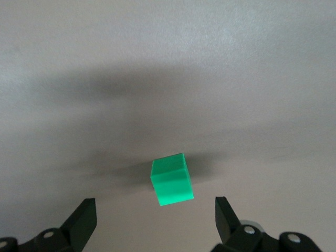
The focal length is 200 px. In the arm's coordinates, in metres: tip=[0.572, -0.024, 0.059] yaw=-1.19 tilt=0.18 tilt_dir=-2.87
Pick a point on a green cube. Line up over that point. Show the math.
Green cube: pixel (171, 179)
Where the gripper would land: (157, 180)
Offset right in the image ~ 0.013 m
Offset up in the image ~ 0.002 m
Image right, in the arm's axes = (cos(yaw), sin(yaw)) = (cos(-1.19), sin(-1.19)) = (0.372, -0.928)
Image up, in the arm's axes = (-sin(yaw), cos(yaw)) = (0.928, 0.372)
Move = offset right * image right + offset up * image up = 0.013 * (0.372, -0.928) + 0.002 * (0.928, 0.372) = (0.007, -0.011) m
New position = tip + move = (0.572, -0.024) + (0.007, -0.011) = (0.579, -0.035) m
Distance to move = sqrt(0.007**2 + (-0.011)**2) = 0.013 m
Lined up before moving (within 0.02 m)? 0.013 < 0.02, so yes
